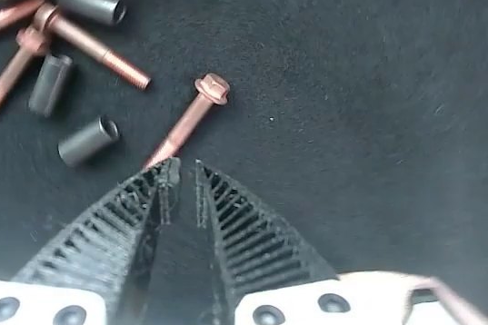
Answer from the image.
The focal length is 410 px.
Operator: Along whichever side is longest, how long is the dark grey cylindrical metal sleeve located at <101, 132>? Use a full sentence.
Robot: At its longest, the dark grey cylindrical metal sleeve located at <101, 132> measures roughly 37 mm.
Operator: What's the dark grey cylindrical metal sleeve located at <101, 132>'s width? Use a full sentence.
Robot: Edge to edge, the dark grey cylindrical metal sleeve located at <101, 132> spans 16 mm.
Operator: How far does the camera sit from the bolt located at <46, 19>? Use a full sentence.
Robot: The bolt located at <46, 19> is at a depth of 233 mm.
Operator: If I'm looking through this camera, how far away is the dark grey cylindrical metal sleeve located at <101, 132>? Use a full sentence.
Robot: The estimated depth of the dark grey cylindrical metal sleeve located at <101, 132> from the camera is 244 mm.
